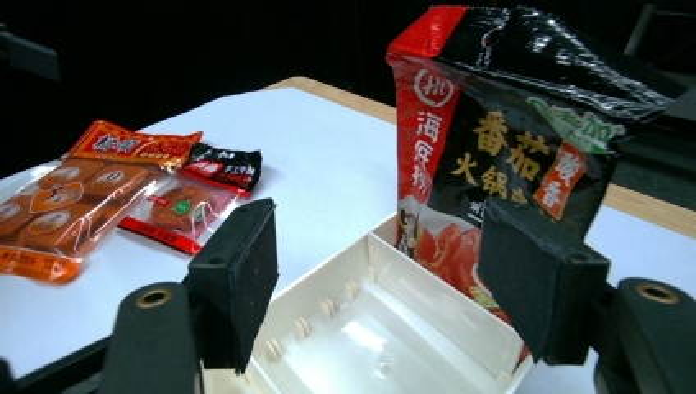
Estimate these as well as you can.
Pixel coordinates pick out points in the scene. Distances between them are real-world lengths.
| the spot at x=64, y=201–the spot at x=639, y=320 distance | 49 centimetres |
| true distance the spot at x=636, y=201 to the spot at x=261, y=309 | 46 centimetres |
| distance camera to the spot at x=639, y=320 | 6 centimetres |
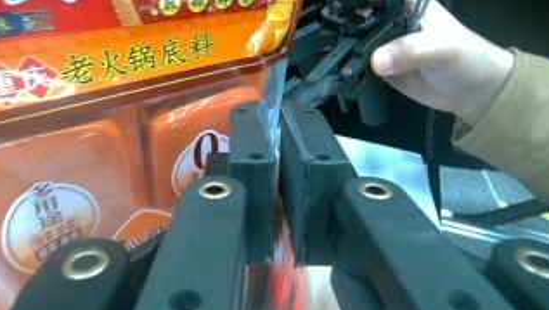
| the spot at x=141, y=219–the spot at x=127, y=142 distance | 4 centimetres |
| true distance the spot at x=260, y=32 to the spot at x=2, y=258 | 13 centimetres |
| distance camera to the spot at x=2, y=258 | 12 centimetres |
